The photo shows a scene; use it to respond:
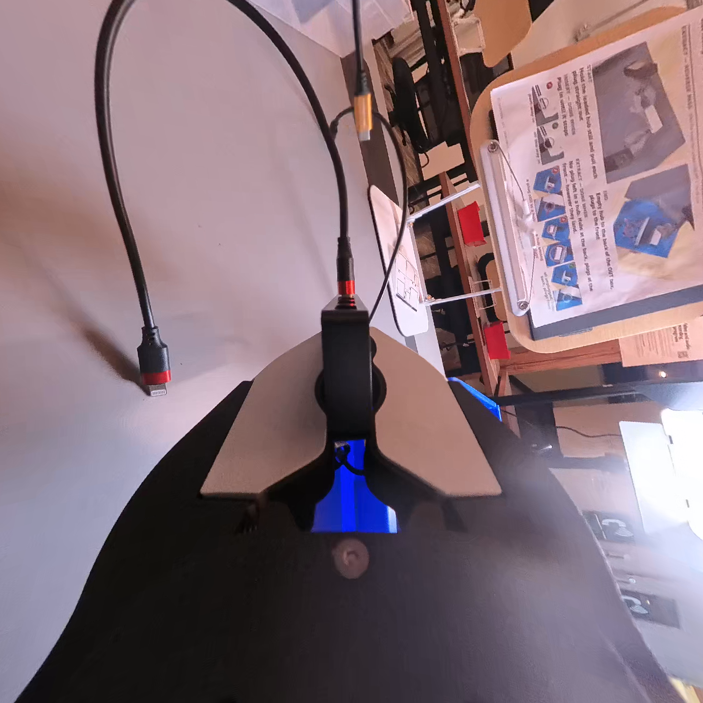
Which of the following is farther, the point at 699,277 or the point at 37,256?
the point at 699,277

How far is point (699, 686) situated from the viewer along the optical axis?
3567 millimetres

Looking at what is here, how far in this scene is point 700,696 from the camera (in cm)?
353.5

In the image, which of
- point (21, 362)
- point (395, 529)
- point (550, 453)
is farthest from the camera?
point (550, 453)

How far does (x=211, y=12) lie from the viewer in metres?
0.212

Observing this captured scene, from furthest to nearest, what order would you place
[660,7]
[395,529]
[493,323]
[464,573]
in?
[493,323], [660,7], [395,529], [464,573]

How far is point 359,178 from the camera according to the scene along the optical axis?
1.298 feet

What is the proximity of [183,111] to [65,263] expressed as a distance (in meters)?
0.126

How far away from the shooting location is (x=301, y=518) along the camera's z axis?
175 millimetres

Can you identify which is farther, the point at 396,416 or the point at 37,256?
the point at 37,256

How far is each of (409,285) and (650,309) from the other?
301 mm

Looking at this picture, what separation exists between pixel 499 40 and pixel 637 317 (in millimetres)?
1966

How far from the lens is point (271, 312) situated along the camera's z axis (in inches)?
8.32

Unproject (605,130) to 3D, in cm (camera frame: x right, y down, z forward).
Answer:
(28.7, -24.9, 33.3)

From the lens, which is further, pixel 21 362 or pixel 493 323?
pixel 493 323

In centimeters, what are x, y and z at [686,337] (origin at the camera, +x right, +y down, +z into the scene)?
(222.1, -9.3, 195.6)

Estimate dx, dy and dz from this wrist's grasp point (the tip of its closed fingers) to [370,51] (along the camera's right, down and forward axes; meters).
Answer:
(0.037, -0.563, 0.418)

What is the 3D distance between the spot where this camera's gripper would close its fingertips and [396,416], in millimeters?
69

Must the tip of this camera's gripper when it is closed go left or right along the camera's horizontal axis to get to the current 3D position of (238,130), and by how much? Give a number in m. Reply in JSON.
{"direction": "left", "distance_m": 0.082}

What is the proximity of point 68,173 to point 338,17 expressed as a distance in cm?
36.8

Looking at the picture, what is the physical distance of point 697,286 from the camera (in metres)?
0.351

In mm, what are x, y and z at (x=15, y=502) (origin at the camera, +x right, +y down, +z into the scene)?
(-109, 49, 95)

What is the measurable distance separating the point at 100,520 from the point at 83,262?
0.103 m

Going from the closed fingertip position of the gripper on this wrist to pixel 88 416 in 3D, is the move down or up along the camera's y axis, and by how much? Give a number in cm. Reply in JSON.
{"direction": "down", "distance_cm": 3.4}

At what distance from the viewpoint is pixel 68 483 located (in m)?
0.107

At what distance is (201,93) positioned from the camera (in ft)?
0.628

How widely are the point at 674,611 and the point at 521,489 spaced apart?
632.5 centimetres
